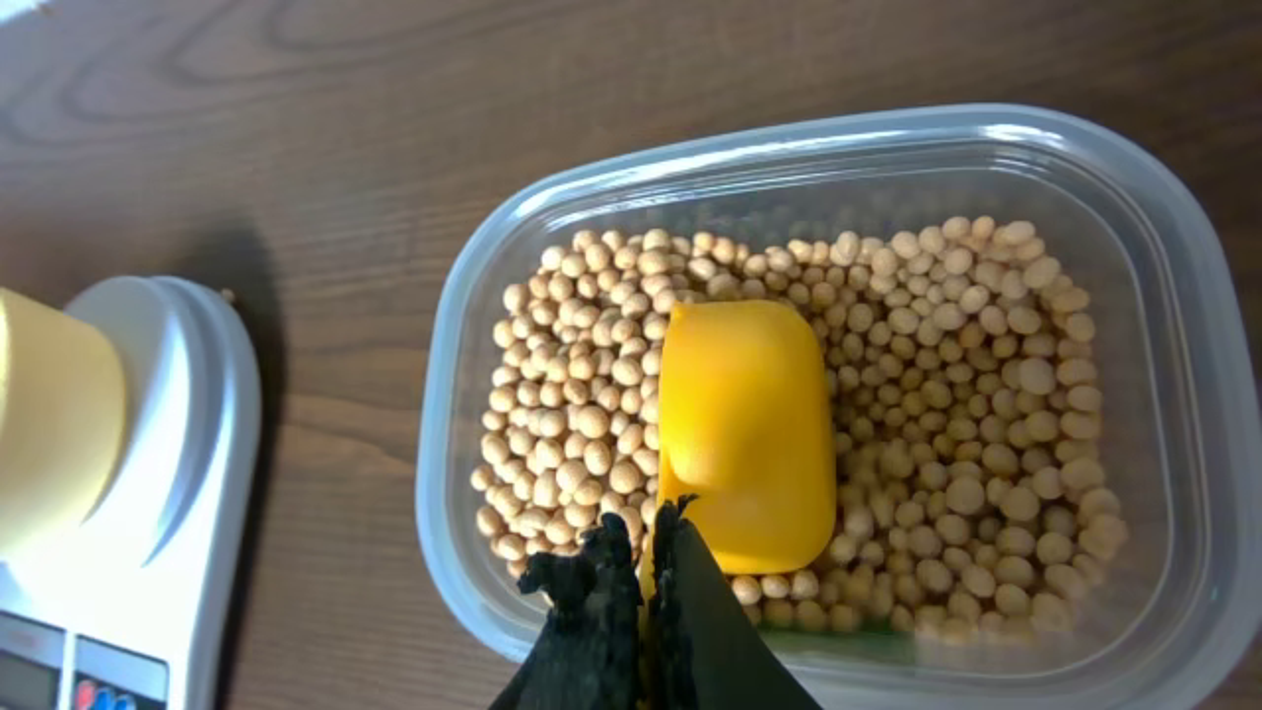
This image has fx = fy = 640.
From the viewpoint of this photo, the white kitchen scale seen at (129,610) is 26.4 cm away.
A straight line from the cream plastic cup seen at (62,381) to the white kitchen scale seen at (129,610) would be 10.0 cm long.
